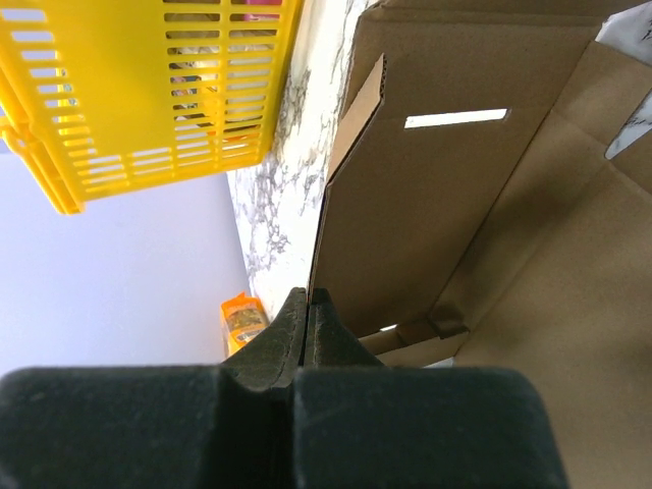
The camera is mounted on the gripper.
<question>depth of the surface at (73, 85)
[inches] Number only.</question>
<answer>12</answer>
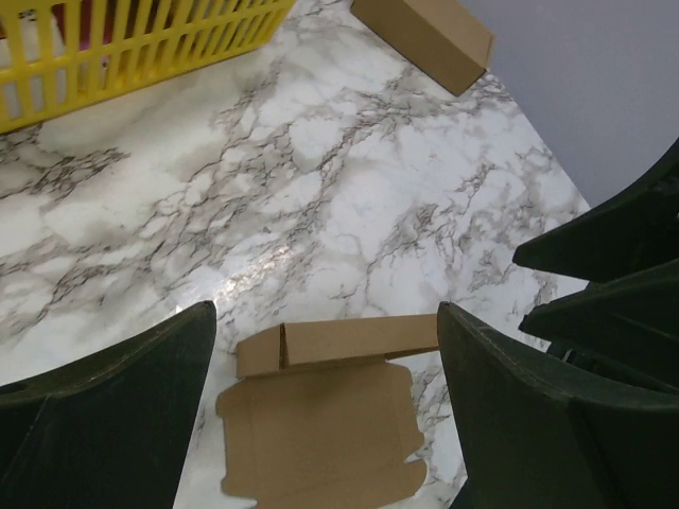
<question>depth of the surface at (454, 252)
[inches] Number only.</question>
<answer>18</answer>
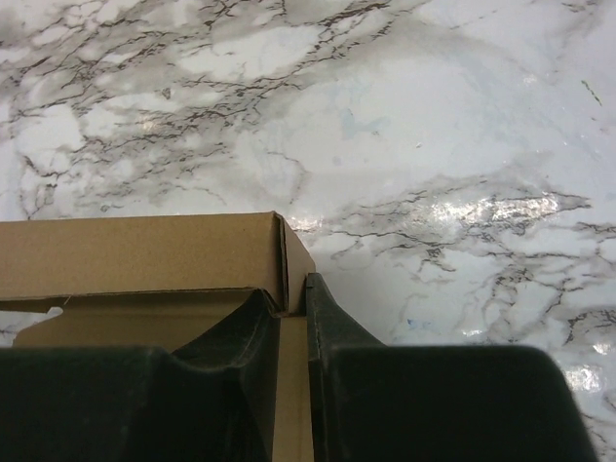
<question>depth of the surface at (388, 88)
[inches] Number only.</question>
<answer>7</answer>
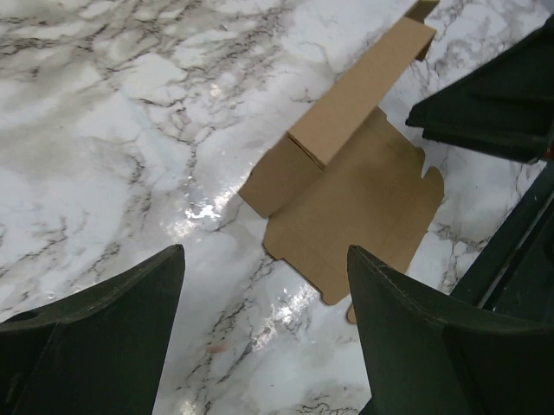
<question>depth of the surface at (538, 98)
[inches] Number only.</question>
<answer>7</answer>
